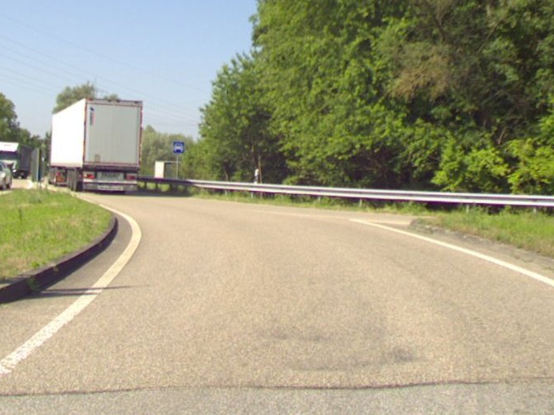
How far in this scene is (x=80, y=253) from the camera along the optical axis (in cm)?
1105

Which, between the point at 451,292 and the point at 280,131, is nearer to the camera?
the point at 451,292

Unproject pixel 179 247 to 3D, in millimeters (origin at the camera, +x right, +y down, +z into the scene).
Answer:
(-1686, 662, 13916)

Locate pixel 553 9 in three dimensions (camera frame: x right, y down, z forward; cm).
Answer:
(1177, -839, 3653)

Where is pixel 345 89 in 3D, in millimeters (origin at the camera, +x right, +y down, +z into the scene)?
(2725, -4696, 33676)

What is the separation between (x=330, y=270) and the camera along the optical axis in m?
11.3

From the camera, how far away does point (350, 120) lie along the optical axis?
33.4 metres

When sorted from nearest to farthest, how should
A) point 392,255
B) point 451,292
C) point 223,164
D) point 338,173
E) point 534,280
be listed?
point 451,292 < point 534,280 < point 392,255 < point 338,173 < point 223,164

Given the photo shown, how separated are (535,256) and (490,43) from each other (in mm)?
27081

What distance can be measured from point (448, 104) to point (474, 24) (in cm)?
355

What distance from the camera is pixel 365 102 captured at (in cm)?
3414

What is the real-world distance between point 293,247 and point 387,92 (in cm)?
2215

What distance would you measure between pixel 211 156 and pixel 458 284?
122ft

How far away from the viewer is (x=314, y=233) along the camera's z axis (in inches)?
684

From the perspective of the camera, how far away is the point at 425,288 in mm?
9856

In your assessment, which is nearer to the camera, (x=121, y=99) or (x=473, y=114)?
(x=121, y=99)

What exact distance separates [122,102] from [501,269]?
23.8 m

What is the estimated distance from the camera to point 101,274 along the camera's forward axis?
1017cm

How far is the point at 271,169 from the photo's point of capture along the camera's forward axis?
4727cm

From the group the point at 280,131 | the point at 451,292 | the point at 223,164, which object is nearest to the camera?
the point at 451,292

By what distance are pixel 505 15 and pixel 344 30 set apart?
6898 millimetres

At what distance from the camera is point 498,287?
33.6ft

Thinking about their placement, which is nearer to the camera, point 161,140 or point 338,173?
point 161,140
